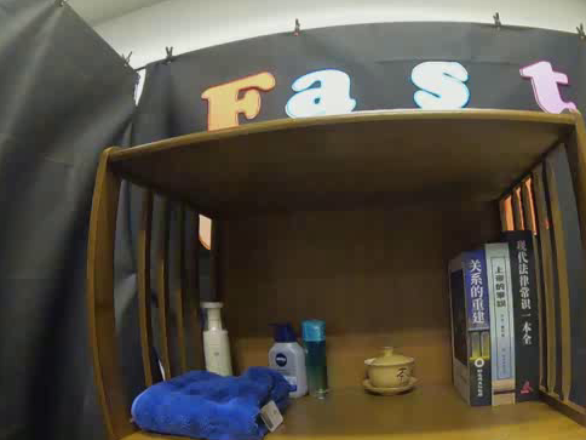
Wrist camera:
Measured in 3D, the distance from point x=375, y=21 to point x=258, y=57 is 478 millimeters.
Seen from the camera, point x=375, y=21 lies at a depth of 1389 millimeters.
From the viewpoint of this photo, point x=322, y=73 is 1314 millimeters away.
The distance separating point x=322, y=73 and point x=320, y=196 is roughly 828 millimeters.
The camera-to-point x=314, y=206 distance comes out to 750 millimeters.
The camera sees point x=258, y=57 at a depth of 1435 millimeters.
